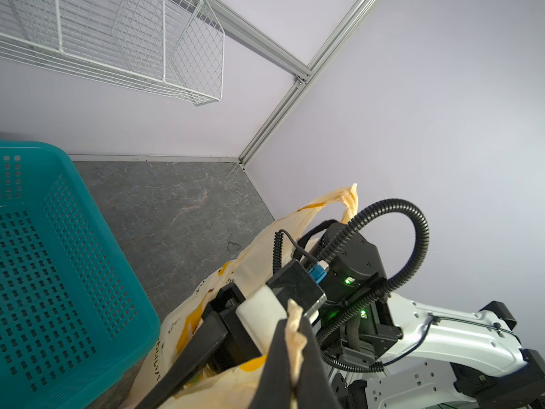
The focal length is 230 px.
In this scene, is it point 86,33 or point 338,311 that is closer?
point 338,311

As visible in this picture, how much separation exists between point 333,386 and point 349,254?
572 mm

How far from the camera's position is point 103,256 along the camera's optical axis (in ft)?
1.216

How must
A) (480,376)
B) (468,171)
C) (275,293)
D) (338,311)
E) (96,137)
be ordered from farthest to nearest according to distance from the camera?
(468,171) > (96,137) > (480,376) > (338,311) > (275,293)

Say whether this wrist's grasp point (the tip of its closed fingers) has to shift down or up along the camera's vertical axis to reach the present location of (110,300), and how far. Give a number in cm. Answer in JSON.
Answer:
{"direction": "down", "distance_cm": 8.7}

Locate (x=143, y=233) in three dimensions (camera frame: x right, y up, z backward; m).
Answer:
(-0.277, -0.060, -0.522)

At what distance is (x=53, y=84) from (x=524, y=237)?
1058mm

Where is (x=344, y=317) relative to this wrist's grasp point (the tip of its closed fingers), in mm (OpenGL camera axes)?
(66, -55, -131)

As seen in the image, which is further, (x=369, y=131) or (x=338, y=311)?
(x=369, y=131)

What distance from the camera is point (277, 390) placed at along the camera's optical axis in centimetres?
6.1

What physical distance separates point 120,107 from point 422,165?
779mm

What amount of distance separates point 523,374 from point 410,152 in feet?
1.695

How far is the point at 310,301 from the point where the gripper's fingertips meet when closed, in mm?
41

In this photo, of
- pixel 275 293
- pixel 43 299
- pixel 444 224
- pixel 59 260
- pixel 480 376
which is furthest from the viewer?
pixel 444 224

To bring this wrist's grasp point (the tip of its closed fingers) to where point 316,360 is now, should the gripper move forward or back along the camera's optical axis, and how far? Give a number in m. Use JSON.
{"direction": "back", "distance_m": 0.025}

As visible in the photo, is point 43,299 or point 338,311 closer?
point 338,311

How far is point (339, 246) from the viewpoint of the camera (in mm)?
170

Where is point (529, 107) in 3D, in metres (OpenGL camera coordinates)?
(0.611, 0.216, -0.499)

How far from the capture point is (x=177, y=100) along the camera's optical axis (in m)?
0.588

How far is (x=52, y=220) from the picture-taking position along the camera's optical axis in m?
0.418

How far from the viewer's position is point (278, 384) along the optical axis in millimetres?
63

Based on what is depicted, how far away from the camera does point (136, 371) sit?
0.384 metres

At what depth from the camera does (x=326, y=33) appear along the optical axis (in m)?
0.683

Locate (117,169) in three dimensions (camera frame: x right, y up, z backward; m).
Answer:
(-0.364, 0.078, -0.572)

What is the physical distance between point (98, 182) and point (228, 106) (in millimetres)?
380

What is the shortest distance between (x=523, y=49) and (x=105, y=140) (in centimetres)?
99.5

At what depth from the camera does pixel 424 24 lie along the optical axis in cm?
58.7
